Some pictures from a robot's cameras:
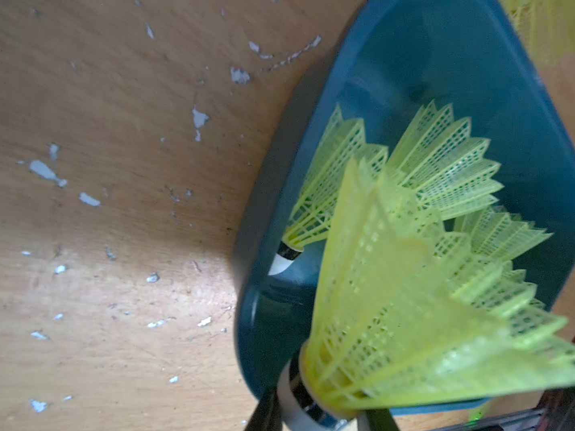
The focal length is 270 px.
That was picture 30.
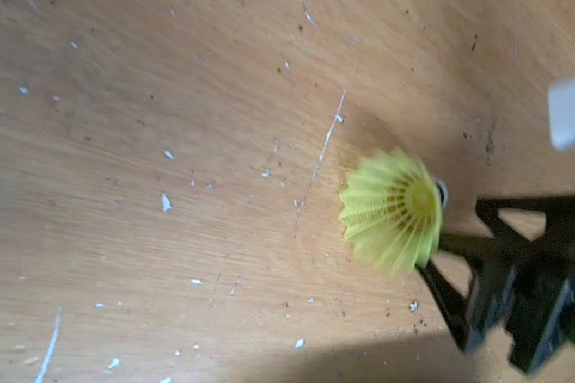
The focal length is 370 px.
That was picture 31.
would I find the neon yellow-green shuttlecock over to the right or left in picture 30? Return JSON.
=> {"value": "right"}
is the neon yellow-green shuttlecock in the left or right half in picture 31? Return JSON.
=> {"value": "right"}
